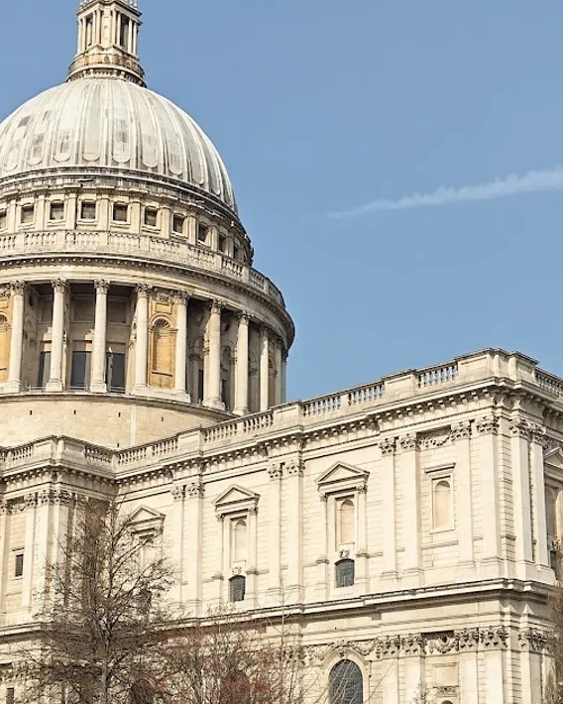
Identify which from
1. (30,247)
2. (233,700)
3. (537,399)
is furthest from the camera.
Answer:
(30,247)

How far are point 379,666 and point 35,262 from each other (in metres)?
35.9

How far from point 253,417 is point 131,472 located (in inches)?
299

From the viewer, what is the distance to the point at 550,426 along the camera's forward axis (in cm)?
5196

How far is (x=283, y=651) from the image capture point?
50.4 m

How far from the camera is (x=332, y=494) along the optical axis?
177 feet

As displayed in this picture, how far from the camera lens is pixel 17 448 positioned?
64146mm

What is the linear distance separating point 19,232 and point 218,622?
1357 inches

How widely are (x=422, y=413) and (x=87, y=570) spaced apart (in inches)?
565

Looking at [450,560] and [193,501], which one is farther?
[193,501]

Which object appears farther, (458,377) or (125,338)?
(125,338)

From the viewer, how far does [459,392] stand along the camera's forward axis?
4990 centimetres

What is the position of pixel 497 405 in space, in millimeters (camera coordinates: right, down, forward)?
(7878, 1972, 49323)

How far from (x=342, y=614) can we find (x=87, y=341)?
30.6 metres

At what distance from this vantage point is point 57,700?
54.3m

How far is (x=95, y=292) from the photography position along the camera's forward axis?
76910mm

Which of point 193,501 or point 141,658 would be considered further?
point 193,501

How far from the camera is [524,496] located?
49070 mm

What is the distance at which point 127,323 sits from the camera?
255ft

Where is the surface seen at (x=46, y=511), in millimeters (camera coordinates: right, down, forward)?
(-10983, 7400, 61088)

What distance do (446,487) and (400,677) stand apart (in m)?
7.38

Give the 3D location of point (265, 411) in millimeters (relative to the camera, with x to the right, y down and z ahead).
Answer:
(-722, 2644, 58559)

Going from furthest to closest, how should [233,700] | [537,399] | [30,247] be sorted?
[30,247]
[537,399]
[233,700]
